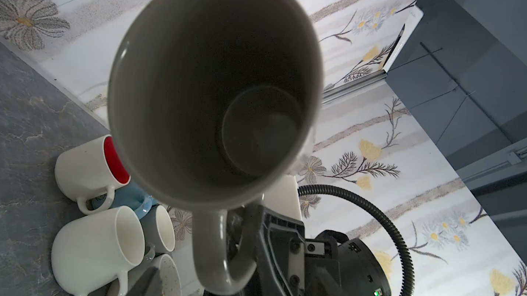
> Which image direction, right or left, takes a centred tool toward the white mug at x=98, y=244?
left
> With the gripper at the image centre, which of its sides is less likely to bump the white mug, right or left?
right
